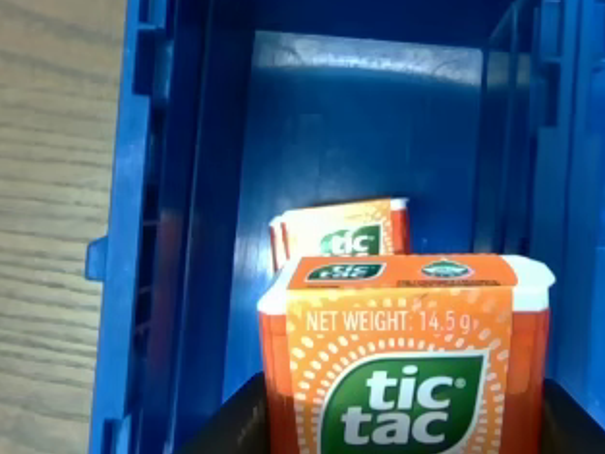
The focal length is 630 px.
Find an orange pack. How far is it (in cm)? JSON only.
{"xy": [403, 337], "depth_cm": 7.6}
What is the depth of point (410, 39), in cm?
20.6
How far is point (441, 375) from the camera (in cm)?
7.7
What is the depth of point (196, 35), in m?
0.16
